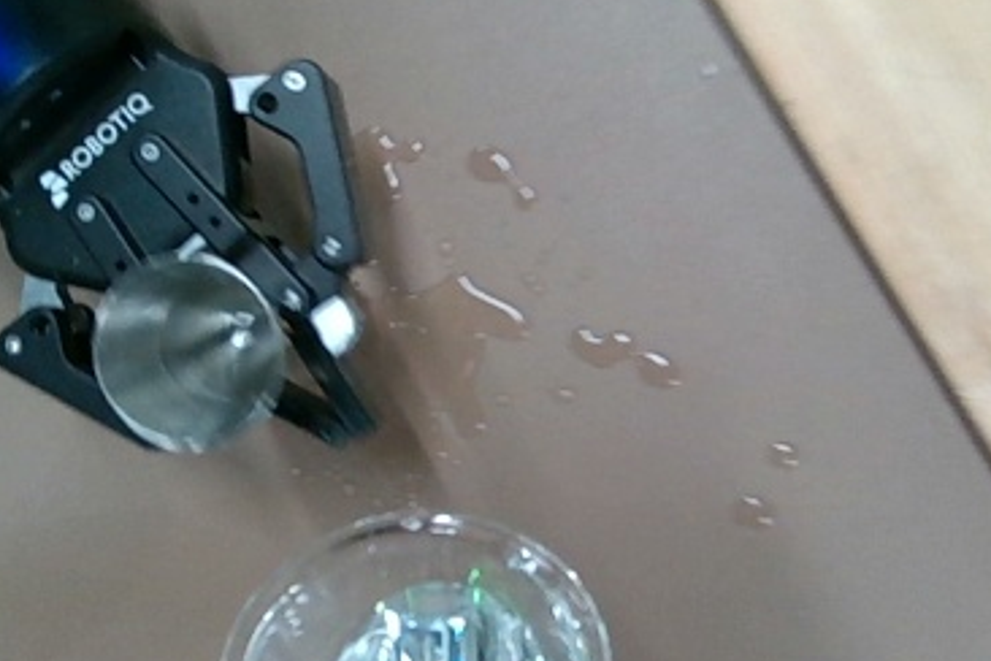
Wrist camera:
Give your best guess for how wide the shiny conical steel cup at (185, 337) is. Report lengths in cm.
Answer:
about 4.3 cm
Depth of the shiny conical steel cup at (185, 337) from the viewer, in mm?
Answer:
about 249 mm
